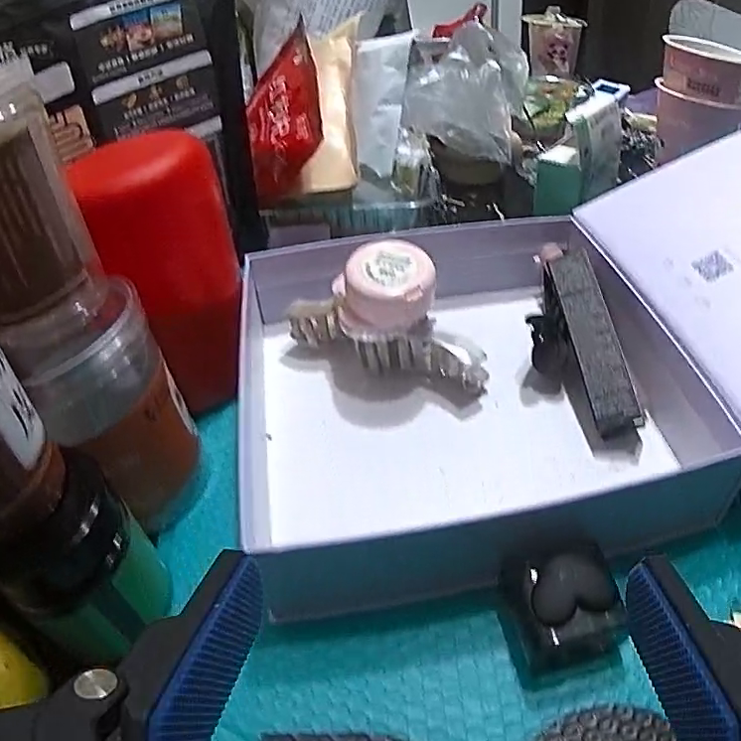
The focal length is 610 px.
> Does moving the red canister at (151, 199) to the image centre require increasing its x-coordinate?
1: yes
2: no
1: yes
> A guess about which side of the round pink compact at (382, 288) the red canister is on turned out incorrect. Which side was guessed, right or left?
1: right
2: left
1: right
